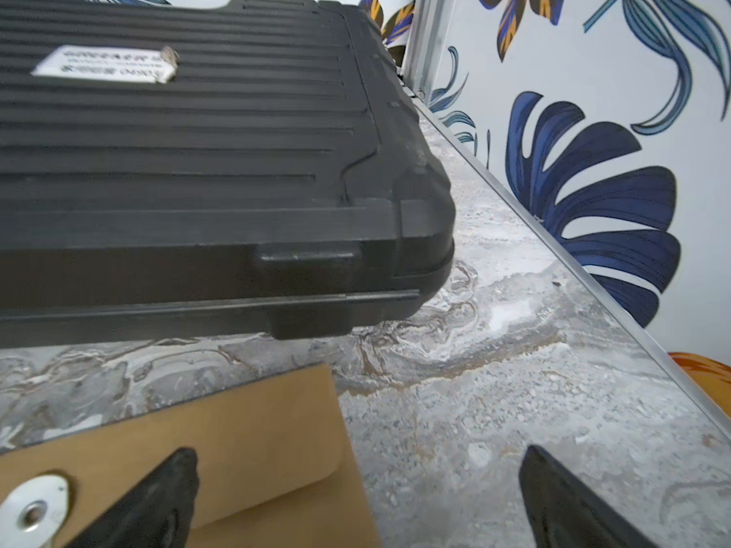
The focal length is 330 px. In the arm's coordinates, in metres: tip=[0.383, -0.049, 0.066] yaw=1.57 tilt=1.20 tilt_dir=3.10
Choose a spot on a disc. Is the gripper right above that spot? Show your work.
Disc: at (30, 516)
Where the gripper would land: (348, 506)
Error right in the picture ≈ -0.121 m
Error up in the picture ≈ -0.006 m
Picture right, in the arm's axes = (cos(yaw), sin(yaw)) = (cos(1.57), sin(1.57)) = (0.001, 1.000)
Picture up, in the arm's axes = (-sin(yaw), cos(yaw)) = (-1.000, 0.001)
Move = error right · picture right + error up · picture up = -0.121 · (0.001, 1.000) + (-0.006) · (-1.000, 0.001) = (0.006, -0.121) m
Goal = tip + move = (0.383, -0.049) + (0.006, -0.121) = (0.389, -0.170) m
Distance to move = √(0.006² + (-0.121)²) = 0.121 m
Lined up (within 0.02 m)? 0.121 ≥ 0.02, so no
